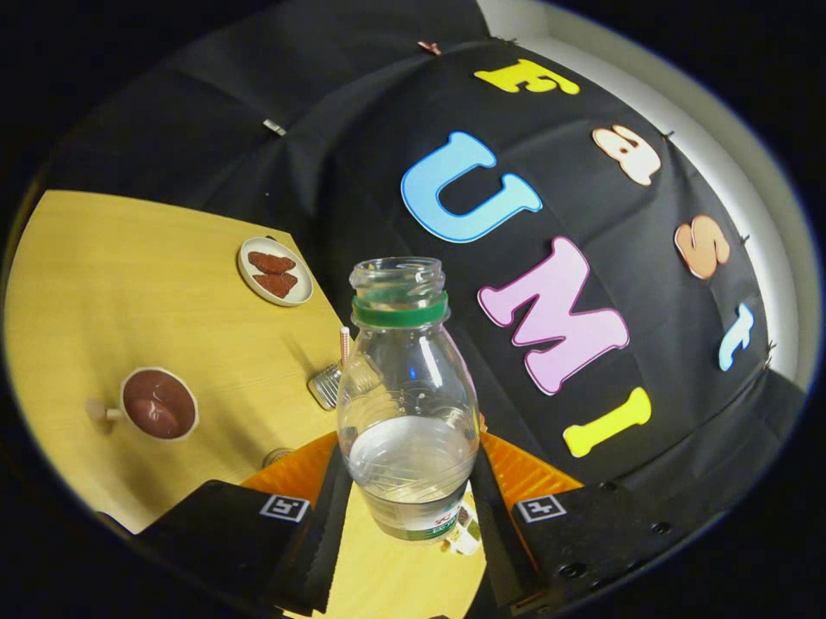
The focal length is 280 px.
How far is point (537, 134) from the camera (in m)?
0.568
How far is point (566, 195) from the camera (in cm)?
58.1
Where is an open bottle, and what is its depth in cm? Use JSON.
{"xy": [407, 404], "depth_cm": 9.1}
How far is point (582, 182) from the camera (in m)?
0.565
